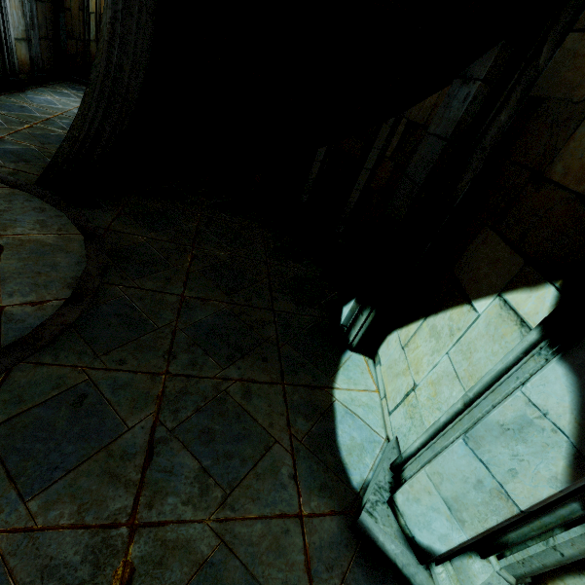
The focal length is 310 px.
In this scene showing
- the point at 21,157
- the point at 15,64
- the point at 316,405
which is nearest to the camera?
the point at 316,405

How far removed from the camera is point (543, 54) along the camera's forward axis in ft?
5.87

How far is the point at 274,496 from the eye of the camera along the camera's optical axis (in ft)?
6.45

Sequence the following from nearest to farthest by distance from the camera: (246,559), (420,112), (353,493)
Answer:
1. (246,559)
2. (353,493)
3. (420,112)

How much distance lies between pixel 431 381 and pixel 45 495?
2390 mm

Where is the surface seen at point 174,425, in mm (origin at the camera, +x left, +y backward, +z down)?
(784, -2100, 885)

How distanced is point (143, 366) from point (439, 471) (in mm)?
2065

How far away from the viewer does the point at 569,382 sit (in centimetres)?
121

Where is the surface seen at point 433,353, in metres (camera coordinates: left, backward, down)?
(-1.06, -2.33, 0.45)

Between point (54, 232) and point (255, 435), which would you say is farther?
point (54, 232)

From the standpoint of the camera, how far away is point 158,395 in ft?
7.29

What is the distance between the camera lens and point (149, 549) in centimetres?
159

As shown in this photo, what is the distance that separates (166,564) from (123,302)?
1.95 metres

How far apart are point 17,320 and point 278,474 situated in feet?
7.19

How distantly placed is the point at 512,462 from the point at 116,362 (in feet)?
8.08

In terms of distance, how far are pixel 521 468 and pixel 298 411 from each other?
58.7 inches

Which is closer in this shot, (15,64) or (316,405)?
(316,405)

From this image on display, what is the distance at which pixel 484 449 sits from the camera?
1.49 meters

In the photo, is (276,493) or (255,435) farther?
(255,435)

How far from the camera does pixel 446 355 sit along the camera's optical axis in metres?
2.19

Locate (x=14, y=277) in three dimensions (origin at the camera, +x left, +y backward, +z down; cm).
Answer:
(231, -260, -13)

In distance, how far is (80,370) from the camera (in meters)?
2.18

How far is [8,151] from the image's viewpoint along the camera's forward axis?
13.6ft
